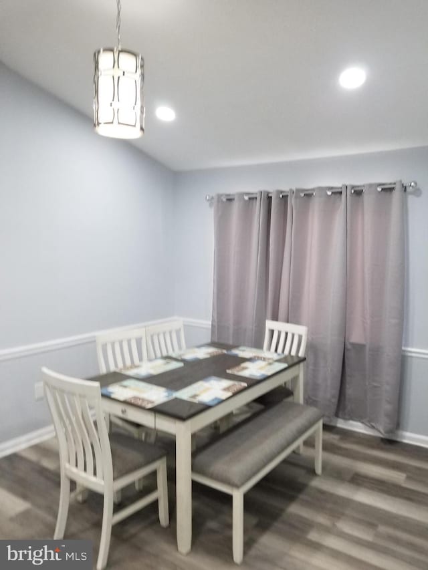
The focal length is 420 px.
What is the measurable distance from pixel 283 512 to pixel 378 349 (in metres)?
1.46

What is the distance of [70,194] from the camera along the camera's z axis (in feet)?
11.0

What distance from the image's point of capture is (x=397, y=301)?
3.11m

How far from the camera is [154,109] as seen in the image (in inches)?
124

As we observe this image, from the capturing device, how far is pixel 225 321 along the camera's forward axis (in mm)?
4039

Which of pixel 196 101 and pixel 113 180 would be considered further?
pixel 113 180

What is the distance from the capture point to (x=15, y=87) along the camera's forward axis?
295cm

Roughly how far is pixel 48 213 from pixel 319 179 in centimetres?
217

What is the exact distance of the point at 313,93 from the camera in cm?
262

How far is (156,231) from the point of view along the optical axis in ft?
13.9

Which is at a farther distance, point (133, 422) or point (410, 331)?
point (410, 331)

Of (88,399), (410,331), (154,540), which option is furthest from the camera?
(410,331)

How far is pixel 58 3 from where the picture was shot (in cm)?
222

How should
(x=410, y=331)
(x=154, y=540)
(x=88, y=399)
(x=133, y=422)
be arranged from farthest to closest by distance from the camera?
(x=410, y=331) > (x=133, y=422) > (x=154, y=540) > (x=88, y=399)

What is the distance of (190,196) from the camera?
432cm

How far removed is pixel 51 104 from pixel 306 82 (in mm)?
1888

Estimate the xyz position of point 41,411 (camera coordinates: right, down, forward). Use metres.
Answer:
(-1.31, 0.96, 3.22)

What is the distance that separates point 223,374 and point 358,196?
179 cm

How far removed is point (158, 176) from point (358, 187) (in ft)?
6.38

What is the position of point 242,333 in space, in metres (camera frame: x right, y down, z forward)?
(0.26, 0.45, 3.96)

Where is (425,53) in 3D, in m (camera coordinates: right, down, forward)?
(1.07, -1.17, 2.14)

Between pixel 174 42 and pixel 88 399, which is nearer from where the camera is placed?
pixel 88 399

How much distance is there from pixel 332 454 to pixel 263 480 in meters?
0.63
